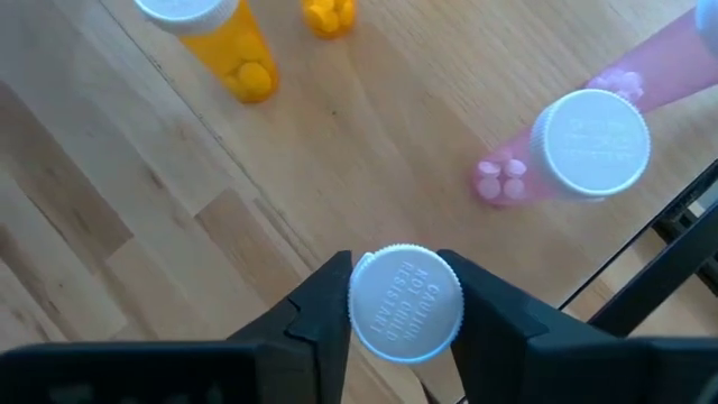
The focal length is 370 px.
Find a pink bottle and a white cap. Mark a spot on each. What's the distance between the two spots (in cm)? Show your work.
Pink bottle: at (574, 158), depth ≈ 8.3 cm
White cap: at (405, 287), depth ≈ 8.2 cm
Gap in the image plane ≈ 4.9 cm
Depth gap = 8.3 − 8.2 = 0.1 cm
Total distance = √(gap in the image plane² + depth gap²) = √(4.9² + 0.1²) = 4.9 cm
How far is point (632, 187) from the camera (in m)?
0.15
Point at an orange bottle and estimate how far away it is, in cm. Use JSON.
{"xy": [213, 24], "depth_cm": 9.1}
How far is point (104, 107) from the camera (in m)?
0.29
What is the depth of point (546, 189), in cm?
9.1
